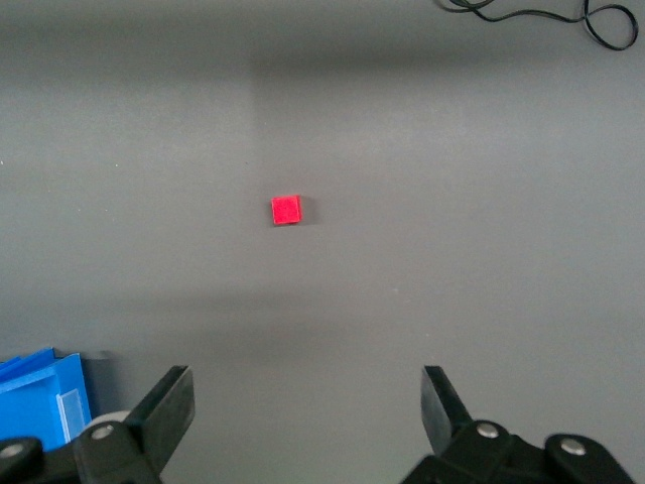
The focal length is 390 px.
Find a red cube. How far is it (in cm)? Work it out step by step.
Location: (287, 212)
Opposite edges: (272, 212), (300, 208)
Size in pixels = sqrt((300 - 272)**2 + (212 - 208)**2) = 28 px
True size ~ 3.9 cm
Distance from the camera = focal length * true size / size in pixels = 390 * 3.9 / 28 = 54.3 cm
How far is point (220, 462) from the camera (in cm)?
65.1
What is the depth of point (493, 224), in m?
0.567
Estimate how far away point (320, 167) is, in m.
0.566
